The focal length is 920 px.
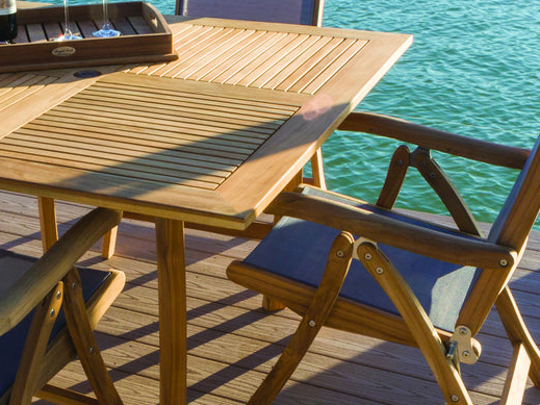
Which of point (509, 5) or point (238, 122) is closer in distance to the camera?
point (238, 122)

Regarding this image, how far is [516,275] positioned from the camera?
3017 millimetres

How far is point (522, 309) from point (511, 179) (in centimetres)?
384

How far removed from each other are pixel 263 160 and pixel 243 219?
0.26 m

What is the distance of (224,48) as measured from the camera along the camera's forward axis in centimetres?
251

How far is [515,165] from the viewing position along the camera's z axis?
213cm

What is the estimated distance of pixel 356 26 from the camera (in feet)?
31.7

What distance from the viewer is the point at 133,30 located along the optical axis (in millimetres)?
2427

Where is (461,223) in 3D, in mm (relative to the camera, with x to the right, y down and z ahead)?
(461, 51, 2396)

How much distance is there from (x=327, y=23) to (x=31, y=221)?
693cm

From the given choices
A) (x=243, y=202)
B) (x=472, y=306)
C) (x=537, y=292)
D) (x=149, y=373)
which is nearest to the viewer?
(x=243, y=202)

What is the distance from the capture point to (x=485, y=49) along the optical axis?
9.21 metres

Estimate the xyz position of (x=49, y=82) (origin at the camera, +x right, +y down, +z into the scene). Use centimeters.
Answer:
(-53, -29, 218)

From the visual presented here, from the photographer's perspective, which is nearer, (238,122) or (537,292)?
(238,122)

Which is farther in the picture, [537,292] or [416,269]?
[537,292]

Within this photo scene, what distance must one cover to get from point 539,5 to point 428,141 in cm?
900

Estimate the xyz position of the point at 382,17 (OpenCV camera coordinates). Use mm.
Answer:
(1160, -1979, 10142)

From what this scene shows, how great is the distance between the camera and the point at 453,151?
2.26 meters

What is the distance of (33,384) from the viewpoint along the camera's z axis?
1.65 meters

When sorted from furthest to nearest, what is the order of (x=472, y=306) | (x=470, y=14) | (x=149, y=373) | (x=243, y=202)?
(x=470, y=14) > (x=149, y=373) > (x=472, y=306) > (x=243, y=202)

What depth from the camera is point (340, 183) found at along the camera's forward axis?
6436 millimetres

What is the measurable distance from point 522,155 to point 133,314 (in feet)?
3.87

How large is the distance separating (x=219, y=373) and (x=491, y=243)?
0.89m
